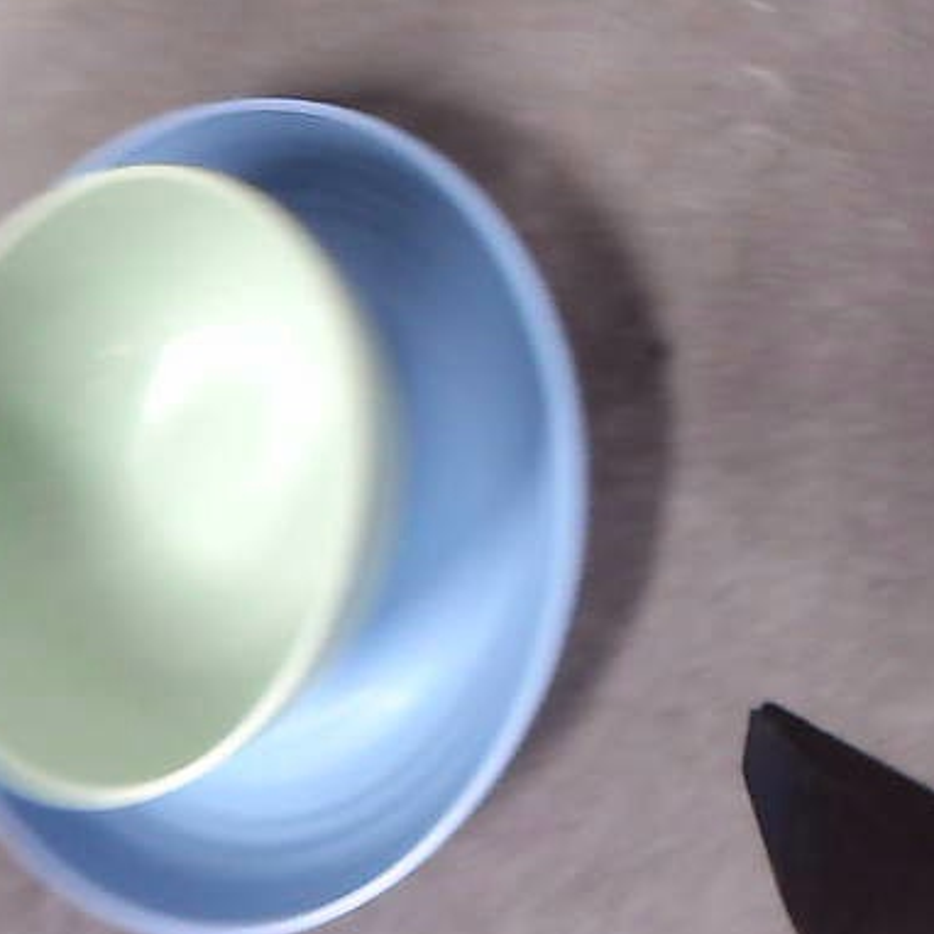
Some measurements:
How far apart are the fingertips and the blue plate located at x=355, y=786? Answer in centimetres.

14.8 centimetres from the fingertips.

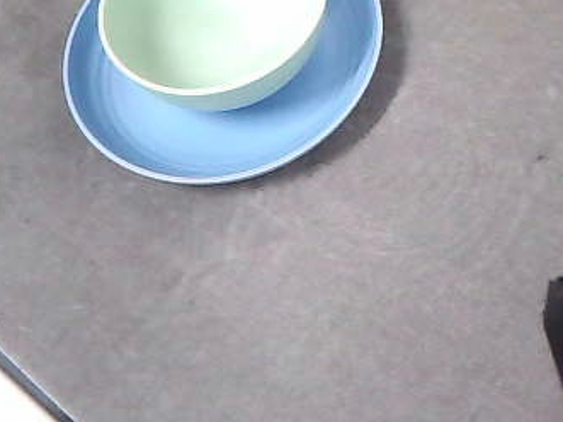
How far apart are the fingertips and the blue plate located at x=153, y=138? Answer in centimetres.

34.6 centimetres from the fingertips.

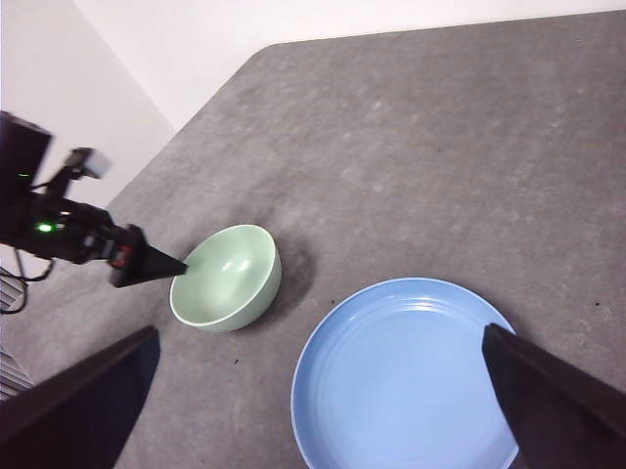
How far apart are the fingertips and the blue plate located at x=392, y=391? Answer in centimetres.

28.9 centimetres from the fingertips.

